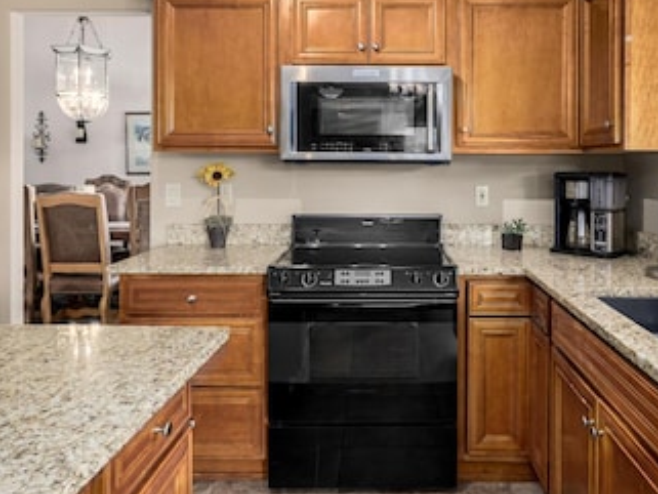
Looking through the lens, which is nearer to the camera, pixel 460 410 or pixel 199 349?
pixel 199 349

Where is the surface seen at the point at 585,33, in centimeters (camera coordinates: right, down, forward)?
(120, -99, 249)

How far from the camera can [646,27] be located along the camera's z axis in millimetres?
2036

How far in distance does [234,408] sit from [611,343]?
5.36ft

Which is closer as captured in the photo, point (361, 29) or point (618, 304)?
point (618, 304)

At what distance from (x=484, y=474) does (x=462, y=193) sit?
1317mm

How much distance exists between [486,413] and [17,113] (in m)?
2.85

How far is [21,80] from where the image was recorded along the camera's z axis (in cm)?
330

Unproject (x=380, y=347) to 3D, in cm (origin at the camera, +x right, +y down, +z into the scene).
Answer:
(22, 40, 241)

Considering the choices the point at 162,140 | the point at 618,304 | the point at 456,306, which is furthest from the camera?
the point at 162,140

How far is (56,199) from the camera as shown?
153 inches

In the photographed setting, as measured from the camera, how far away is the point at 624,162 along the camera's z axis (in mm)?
2852

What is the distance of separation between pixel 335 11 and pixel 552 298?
162cm

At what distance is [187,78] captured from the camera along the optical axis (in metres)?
2.76

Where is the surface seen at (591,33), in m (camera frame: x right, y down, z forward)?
(1.19, -0.97, 2.43)

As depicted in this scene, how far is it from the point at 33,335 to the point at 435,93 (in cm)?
183

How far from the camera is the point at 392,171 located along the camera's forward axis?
300cm

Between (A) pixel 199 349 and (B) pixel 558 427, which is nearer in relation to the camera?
(A) pixel 199 349

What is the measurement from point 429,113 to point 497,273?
2.57 ft

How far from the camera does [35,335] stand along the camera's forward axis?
1521 mm

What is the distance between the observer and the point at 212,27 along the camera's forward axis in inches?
107

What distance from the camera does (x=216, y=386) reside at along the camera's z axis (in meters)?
2.57

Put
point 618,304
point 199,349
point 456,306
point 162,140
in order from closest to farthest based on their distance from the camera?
point 199,349 → point 618,304 → point 456,306 → point 162,140
